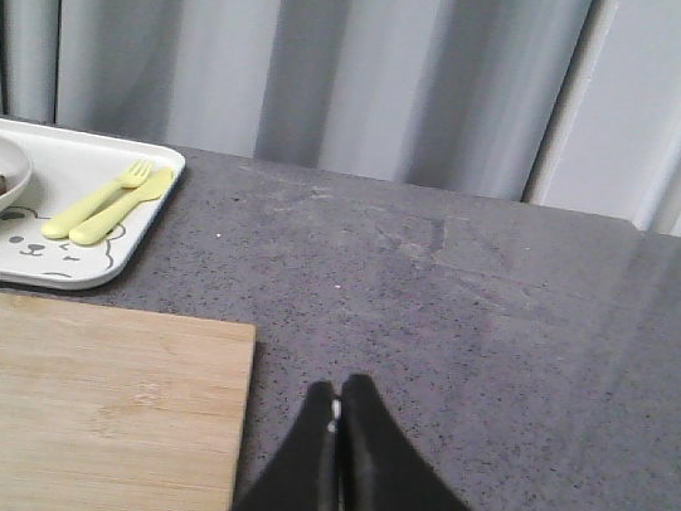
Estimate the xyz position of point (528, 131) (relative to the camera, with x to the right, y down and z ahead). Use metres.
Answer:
(0.211, -0.140, 0.703)

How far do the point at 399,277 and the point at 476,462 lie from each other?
0.660 ft

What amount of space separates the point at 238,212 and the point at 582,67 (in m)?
0.397

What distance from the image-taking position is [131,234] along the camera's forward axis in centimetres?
50.2

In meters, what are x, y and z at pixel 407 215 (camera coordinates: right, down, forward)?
(0.070, -0.042, 0.649)

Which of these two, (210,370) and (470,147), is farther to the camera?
(470,147)

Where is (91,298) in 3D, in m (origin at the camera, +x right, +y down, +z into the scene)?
(-0.171, 0.030, 0.427)

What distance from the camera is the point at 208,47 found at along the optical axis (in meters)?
0.693

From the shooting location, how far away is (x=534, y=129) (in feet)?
2.301

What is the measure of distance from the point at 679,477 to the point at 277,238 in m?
0.348

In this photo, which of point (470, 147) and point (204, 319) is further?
point (470, 147)

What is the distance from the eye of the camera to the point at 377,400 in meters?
0.103

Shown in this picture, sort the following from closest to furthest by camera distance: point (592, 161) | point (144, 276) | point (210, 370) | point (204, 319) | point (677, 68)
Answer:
point (210, 370) < point (204, 319) < point (144, 276) < point (677, 68) < point (592, 161)

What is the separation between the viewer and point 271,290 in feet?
1.569

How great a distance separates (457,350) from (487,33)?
38.6 centimetres

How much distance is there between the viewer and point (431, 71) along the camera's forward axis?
0.674 meters

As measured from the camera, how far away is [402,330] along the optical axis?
0.463 m

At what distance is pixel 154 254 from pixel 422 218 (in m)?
0.284

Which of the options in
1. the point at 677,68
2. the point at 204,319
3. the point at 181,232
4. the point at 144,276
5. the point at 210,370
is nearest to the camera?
the point at 210,370

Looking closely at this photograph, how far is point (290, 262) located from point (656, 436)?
0.965 feet

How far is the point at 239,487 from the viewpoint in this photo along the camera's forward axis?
0.314 meters

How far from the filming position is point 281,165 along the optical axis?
0.708 meters

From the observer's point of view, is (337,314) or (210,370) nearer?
(210,370)
